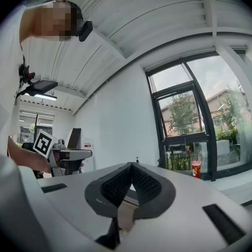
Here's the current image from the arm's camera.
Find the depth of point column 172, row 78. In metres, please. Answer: ~1.101 metres
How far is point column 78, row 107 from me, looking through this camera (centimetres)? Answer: ~298.9 centimetres
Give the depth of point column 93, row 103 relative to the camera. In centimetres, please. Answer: ~222.0 centimetres
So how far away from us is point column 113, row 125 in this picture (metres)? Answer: ~1.466 metres
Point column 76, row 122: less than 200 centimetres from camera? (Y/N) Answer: N
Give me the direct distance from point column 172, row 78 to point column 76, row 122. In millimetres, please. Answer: ~3864 millimetres
